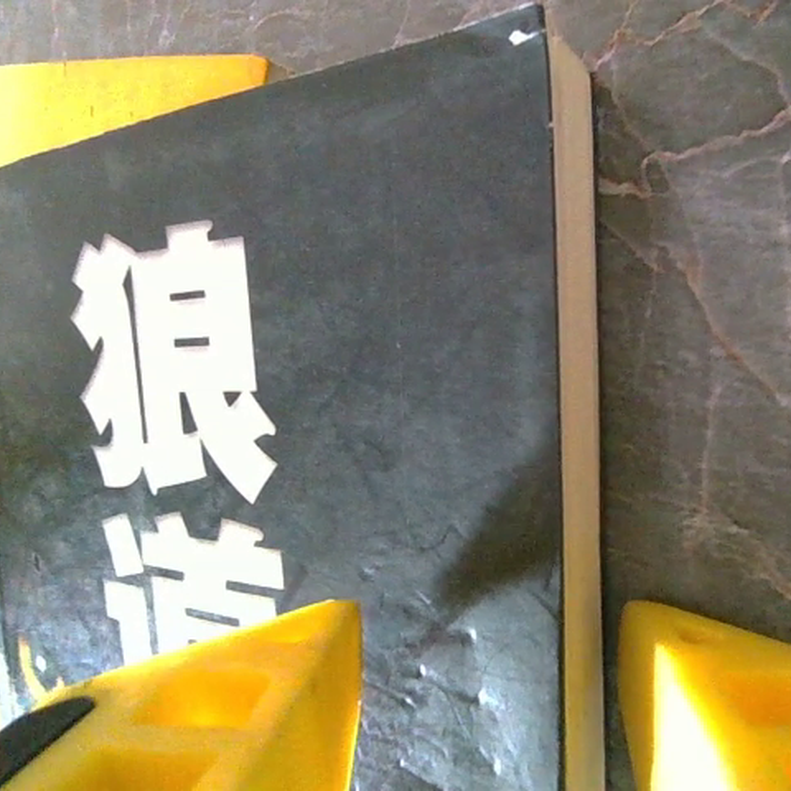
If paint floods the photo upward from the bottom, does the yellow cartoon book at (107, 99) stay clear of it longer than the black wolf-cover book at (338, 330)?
yes

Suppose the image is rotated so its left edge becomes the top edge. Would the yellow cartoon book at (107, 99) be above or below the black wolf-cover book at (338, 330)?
above

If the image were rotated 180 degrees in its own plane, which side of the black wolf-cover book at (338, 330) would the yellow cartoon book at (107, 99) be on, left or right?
right

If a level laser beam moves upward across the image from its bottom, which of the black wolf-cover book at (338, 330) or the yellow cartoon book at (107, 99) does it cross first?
the black wolf-cover book

